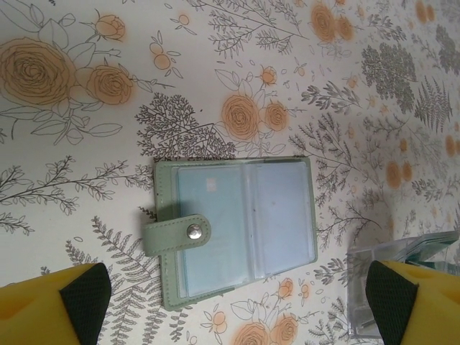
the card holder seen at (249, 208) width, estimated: 0.10 m
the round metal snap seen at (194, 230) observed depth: 0.20 m
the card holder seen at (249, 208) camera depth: 0.23 m
